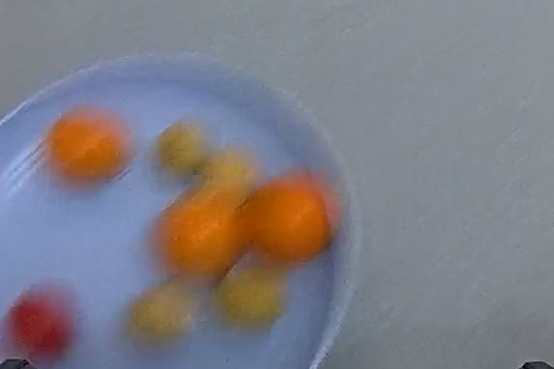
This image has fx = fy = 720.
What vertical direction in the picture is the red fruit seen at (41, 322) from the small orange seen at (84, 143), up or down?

down

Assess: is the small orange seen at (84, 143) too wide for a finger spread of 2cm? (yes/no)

yes

